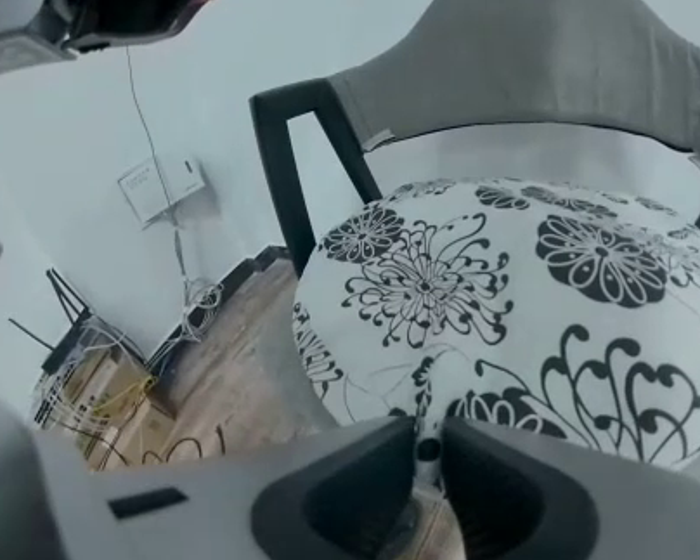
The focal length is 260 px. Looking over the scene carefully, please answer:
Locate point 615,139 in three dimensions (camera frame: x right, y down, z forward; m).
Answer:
(0.473, -0.282, 0.292)

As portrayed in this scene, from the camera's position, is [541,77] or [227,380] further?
[227,380]

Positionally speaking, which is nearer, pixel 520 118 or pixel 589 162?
pixel 520 118

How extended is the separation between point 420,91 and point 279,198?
0.25 metres

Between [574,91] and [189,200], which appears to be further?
[189,200]

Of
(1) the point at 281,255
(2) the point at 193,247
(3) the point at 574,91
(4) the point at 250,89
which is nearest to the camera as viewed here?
(3) the point at 574,91

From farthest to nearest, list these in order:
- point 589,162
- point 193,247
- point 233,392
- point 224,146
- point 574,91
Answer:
point 193,247 → point 224,146 → point 233,392 → point 589,162 → point 574,91

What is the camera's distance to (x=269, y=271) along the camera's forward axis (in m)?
1.36

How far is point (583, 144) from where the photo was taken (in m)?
0.34

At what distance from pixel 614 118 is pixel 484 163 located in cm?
30.8

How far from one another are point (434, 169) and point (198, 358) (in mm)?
1102

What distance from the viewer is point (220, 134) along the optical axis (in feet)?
3.07

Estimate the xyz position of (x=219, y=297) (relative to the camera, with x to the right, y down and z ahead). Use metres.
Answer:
(-0.618, 0.077, 1.239)

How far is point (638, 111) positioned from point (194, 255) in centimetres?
141.3

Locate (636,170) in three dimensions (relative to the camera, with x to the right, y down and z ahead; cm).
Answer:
(53.0, -22.9, 28.8)

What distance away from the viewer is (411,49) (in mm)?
297

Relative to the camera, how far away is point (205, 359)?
1.01 m

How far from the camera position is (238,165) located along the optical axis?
3.244 feet

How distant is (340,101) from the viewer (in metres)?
0.30

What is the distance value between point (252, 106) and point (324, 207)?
1.991 ft

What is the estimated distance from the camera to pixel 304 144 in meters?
0.73

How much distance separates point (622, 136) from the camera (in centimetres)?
27.8

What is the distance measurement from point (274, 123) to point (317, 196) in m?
0.58
